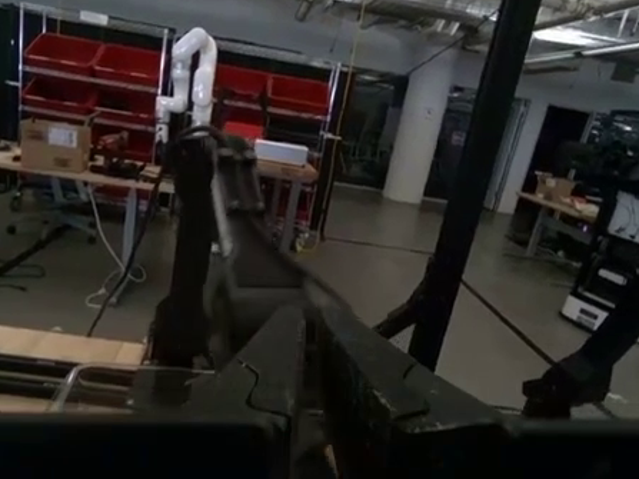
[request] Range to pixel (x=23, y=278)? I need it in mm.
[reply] 2826mm
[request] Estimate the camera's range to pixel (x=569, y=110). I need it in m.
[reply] 5.277m
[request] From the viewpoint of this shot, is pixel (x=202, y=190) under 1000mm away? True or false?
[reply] true
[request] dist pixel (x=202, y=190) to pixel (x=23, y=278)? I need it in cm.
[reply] 293.7cm
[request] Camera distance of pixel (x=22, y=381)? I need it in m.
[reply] 0.645m
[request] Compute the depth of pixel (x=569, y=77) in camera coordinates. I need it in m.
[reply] 5.203m
